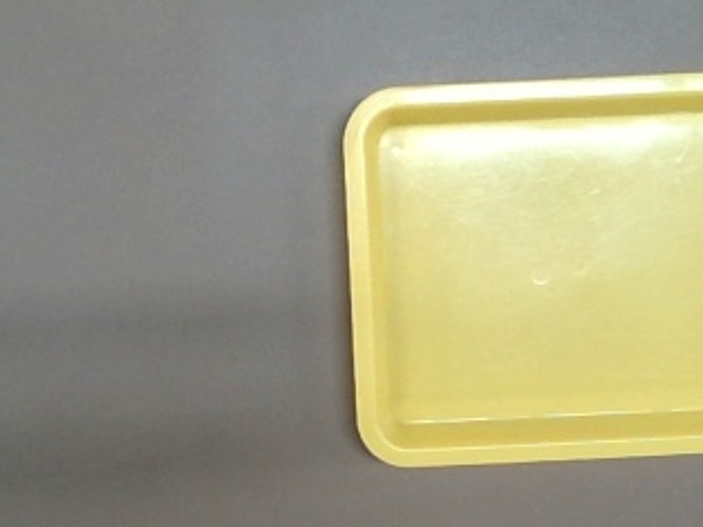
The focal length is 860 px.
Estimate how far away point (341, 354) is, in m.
0.632
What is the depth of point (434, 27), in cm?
58.8
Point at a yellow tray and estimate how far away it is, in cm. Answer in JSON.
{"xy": [588, 261], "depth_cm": 62.0}
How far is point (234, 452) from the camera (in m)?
0.647
